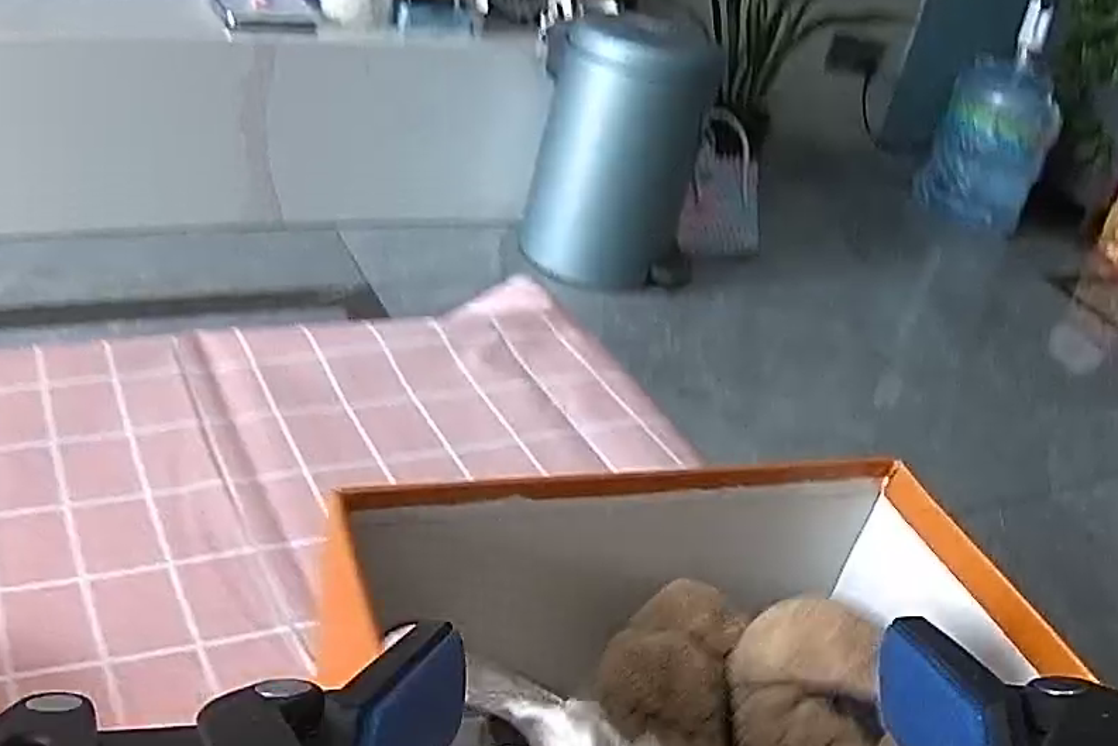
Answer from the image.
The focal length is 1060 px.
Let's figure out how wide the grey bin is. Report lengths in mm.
236 millimeters
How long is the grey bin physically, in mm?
431 millimeters
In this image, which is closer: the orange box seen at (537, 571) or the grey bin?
the orange box
